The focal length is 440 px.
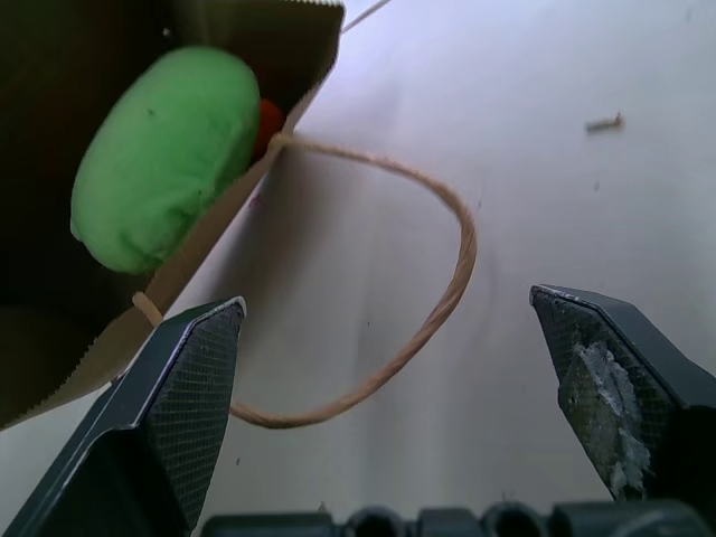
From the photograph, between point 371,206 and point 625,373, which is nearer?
point 625,373

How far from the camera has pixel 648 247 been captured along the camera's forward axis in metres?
0.130

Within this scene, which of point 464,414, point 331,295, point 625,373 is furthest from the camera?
point 331,295

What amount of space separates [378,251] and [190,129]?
0.091 metres

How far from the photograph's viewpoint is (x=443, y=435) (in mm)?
138

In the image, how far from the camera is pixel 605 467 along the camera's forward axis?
0.239 ft

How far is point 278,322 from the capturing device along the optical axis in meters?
0.214

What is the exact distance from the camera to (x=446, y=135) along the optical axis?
195mm

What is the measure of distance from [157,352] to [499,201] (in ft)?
0.438

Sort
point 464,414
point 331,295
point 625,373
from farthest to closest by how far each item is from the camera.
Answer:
point 331,295 > point 464,414 > point 625,373

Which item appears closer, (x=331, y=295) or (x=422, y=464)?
(x=422, y=464)

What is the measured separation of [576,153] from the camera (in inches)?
6.18

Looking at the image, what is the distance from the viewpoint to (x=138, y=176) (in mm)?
168

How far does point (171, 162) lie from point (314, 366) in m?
0.100

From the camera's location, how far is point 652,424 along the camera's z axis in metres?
0.062

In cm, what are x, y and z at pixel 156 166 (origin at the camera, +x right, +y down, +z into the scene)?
(-7.6, -4.0, 16.9)

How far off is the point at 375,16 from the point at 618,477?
285 mm

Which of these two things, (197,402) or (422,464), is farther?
(422,464)

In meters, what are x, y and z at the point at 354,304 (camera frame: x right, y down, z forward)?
(0.001, 0.015, 0.189)

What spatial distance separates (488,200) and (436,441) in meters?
0.089

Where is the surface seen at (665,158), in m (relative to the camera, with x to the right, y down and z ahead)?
(0.099, -0.035, 0.138)

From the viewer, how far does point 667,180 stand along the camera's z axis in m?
0.134
